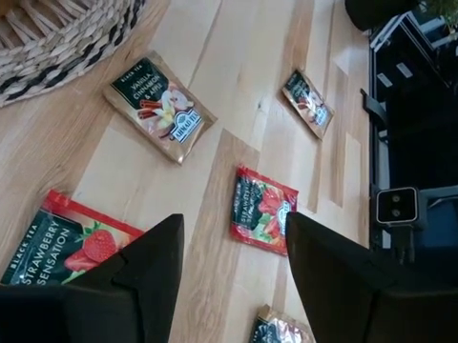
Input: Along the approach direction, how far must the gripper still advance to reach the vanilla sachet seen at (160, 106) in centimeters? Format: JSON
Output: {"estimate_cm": 14}
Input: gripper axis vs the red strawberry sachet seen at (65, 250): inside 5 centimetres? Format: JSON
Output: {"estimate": false}
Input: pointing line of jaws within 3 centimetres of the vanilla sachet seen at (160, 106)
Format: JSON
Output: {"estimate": false}
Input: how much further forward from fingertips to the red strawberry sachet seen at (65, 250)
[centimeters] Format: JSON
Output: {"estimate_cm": 5}
